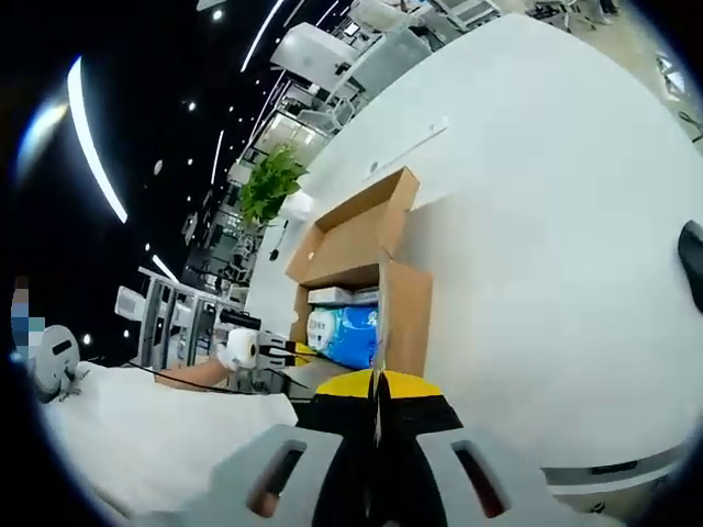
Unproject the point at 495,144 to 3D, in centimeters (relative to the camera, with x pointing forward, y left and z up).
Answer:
(30.1, -21.5, 20.9)

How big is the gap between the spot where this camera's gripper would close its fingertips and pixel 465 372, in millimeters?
174

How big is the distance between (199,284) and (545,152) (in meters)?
2.92

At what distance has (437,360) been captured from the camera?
0.28 metres

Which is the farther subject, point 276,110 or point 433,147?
point 276,110

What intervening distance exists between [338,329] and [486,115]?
49.1 centimetres

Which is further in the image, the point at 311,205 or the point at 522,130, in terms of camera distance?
the point at 311,205

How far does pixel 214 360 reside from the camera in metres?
0.37

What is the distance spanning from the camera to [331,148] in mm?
1114

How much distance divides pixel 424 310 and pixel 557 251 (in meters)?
0.19

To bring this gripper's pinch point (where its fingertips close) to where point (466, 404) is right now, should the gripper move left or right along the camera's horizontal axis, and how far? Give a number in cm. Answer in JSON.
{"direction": "right", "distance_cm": 10.8}

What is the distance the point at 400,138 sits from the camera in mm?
556

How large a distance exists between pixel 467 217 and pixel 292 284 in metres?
0.69

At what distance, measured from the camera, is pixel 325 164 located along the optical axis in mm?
1069

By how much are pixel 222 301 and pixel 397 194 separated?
7.637ft

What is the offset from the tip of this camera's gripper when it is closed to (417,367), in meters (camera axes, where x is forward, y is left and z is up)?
(0.156, -0.056, -0.075)

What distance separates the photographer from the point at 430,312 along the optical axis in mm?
316

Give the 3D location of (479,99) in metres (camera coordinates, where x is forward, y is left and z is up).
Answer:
(0.353, -0.242, 0.366)

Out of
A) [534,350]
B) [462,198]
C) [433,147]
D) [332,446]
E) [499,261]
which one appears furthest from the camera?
[433,147]

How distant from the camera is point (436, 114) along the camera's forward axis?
460mm

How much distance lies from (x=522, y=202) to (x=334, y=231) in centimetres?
39.9

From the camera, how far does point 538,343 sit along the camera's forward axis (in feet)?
0.61

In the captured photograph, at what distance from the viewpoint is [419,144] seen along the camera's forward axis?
47.8 cm

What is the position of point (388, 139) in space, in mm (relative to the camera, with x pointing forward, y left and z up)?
(612, -64, 386)

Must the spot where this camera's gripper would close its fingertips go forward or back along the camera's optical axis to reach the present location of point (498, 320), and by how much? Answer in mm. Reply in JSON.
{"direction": "forward", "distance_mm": 107}

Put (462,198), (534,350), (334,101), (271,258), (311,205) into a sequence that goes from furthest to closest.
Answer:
(334,101)
(271,258)
(311,205)
(462,198)
(534,350)

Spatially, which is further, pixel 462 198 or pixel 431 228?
pixel 431 228
